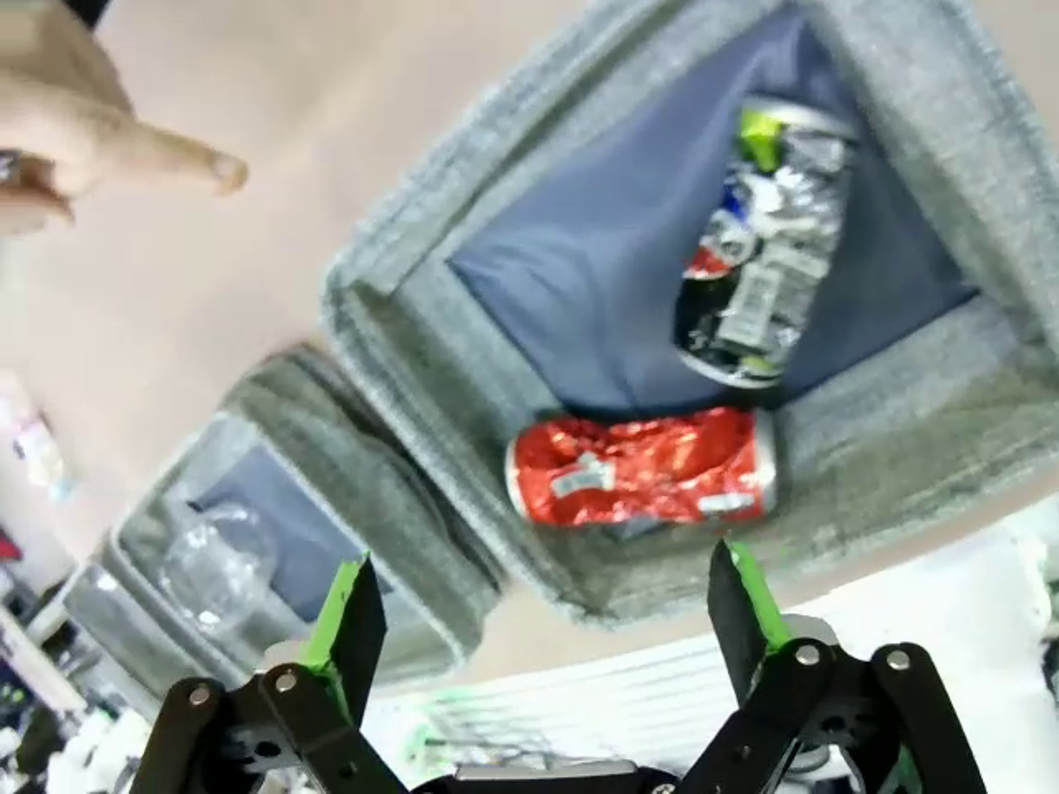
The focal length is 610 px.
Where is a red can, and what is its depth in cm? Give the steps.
Position in the image: (646, 468)
Endpoints: (506, 478), (775, 460)
Apparent size = √((775 - 506)² + (478 - 460)²) = 270 px
Real size ≈ 12.7 cm
Distance from the camera = focal length · real size / apparent size = 610 · 12.7 / 270 = 28.7 cm
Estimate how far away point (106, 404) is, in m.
0.476
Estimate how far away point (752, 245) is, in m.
0.224
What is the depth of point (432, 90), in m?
0.263
